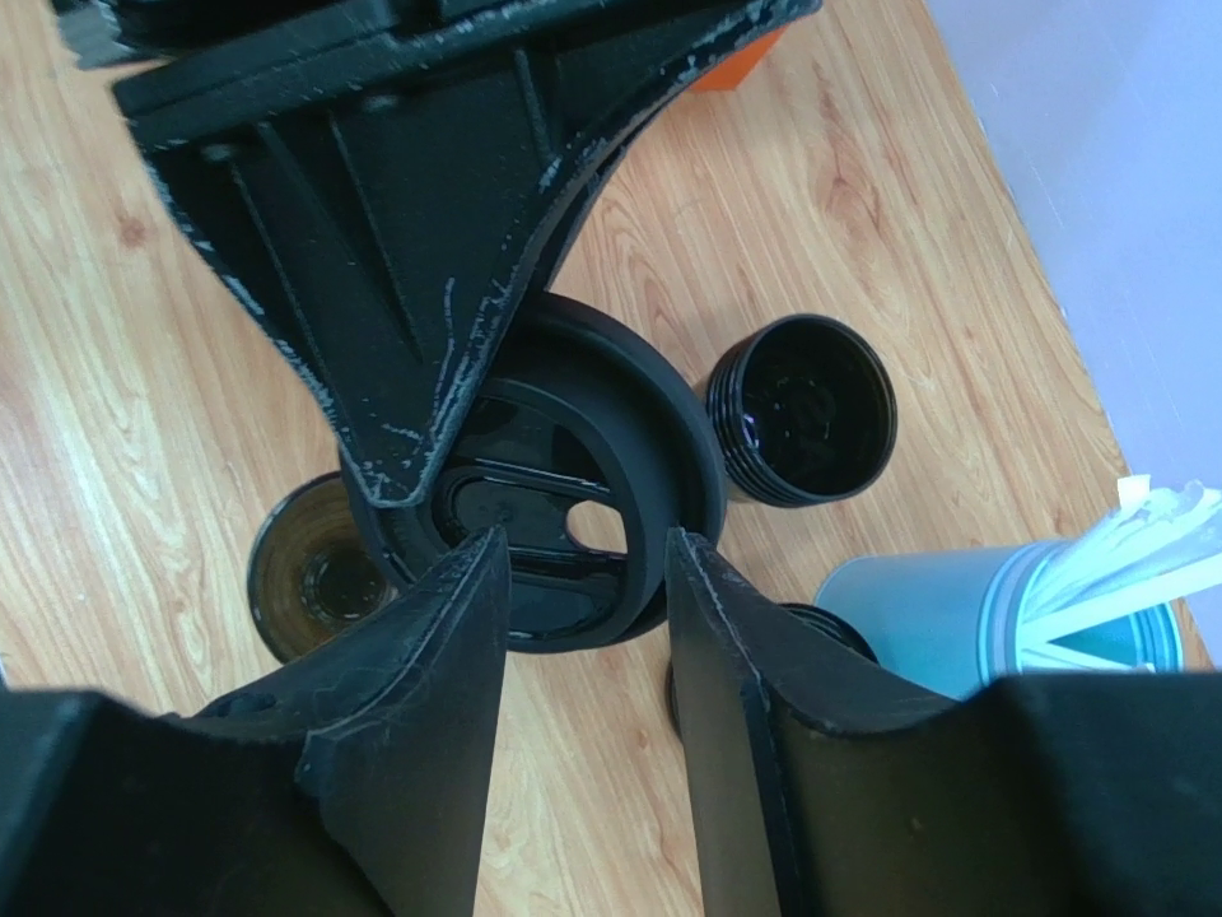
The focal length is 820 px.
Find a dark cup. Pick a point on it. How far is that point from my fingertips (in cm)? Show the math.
Where the fingertips would meet: at (588, 550), depth ~ 14.9 cm
Dark cup: at (797, 386), depth ~ 43.7 cm
Ahead = object depth - fingertip depth = 43.7 - 14.9 = 28.8 cm
Right of the fingertips ~ 11.0 cm
Down from the fingertips ~ -5.4 cm
Distance = sqrt(ahead**2 + right**2 + down**2) = sqrt(28.8**2 + 11.0**2 + (-5.4)**2) = 31.3 cm
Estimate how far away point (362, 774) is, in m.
0.06
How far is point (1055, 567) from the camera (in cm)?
36.5
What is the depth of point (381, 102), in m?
0.12
